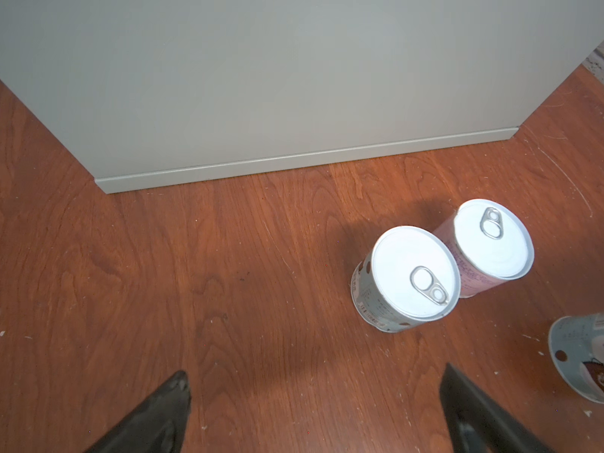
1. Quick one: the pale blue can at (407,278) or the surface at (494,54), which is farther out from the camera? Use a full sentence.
Of the two, the surface at (494,54) and the pale blue can at (407,278), the farther is the surface at (494,54).
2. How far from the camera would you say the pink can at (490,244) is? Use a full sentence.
The camera sees the pink can at (490,244) at a depth of 21.8 centimeters.
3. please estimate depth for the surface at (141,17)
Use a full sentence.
The surface at (141,17) appears at a camera distance of 16.6 centimeters.
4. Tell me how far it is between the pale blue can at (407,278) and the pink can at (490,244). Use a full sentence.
Taking depth into account, the pale blue can at (407,278) and the pink can at (490,244) are 9.0 centimeters apart.
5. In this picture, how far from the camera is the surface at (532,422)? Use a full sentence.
Measured from the camera, the surface at (532,422) is 21.0 centimeters away.
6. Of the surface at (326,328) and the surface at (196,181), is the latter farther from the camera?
Yes.
